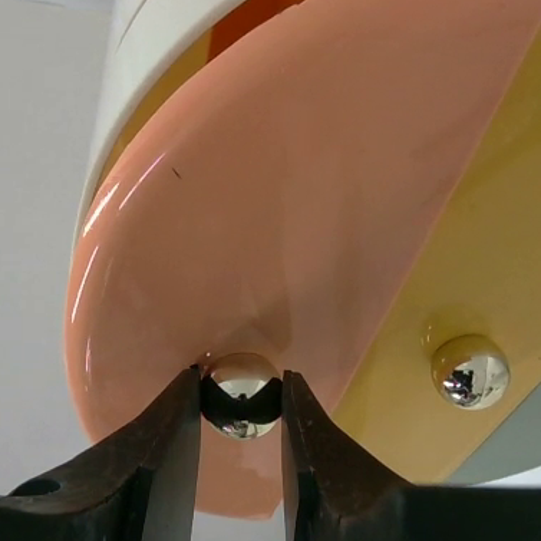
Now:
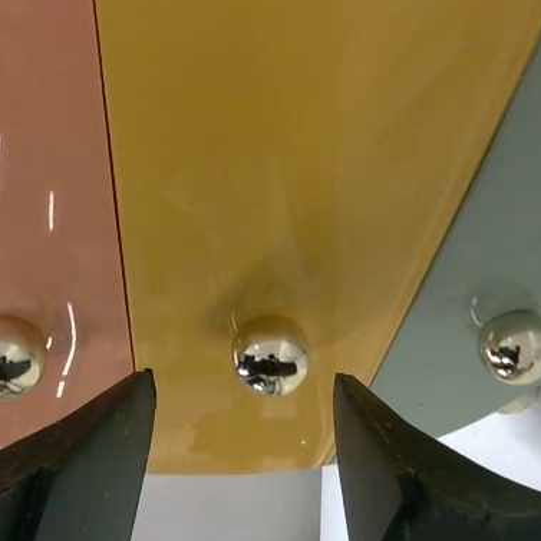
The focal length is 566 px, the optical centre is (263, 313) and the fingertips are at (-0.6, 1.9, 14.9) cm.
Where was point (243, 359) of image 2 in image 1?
[451, 375]
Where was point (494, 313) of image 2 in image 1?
out of view
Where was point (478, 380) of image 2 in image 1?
out of view
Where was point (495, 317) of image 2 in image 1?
out of view
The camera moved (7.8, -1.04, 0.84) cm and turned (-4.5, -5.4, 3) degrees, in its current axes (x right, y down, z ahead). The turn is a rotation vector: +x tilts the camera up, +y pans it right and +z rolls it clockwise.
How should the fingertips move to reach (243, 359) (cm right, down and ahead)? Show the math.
In image 1: (451, 375)
Lens distortion: small
Without the rotation = (451, 375) rotated by (4.5, 5.4, -3) degrees = (513, 320)
Disparity in x = 513 - 243 = 270 px
Pixels from centre = 513 - 263 = 250 px
Depth = (focal length * move right - pixels from centre * move ahead) / disparity = (566 * 7.8 - 250 * 0.84) / 270 = (4414.8 - 210) / 270 = 4204.8 / 270 = 15.6 cm
Right of the camera = (x - centre x) * depth / focal length = (243 - 263) * 15.6 / 566 = -0.6 cm
Down from the camera = (y - centre y) * depth / focal length = (359 - 313) * 15.6 / 566 = 1.3 cm
Offset = (right, down, depth) - fingertips = (-0.6, 1.3, 15.6) - (-0.6, 1.9, 14.9) = (0.0, -0.6, 0.7) cm
Is that point where the fingertips would close? maybe
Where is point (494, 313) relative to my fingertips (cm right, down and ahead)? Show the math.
In image 1: out of view, so can't triangulate
Estimated depth: about 16.8 cm
Right of the camera = (x - centre x) * depth / focal length = (494 - 263) * 16.8 / 566 = 6.9 cm
Down from the camera = (y - centre y) * depth / focal length = (313 - 313) * 16.8 / 566 = 0.0 cm
Offset = (right, down, depth) - fingertips = (6.9, 0.0, 16.8) - (-0.6, 1.9, 14.9) = (7.5, -1.9, 1.9) cm
Is that point where the fingertips would close? no
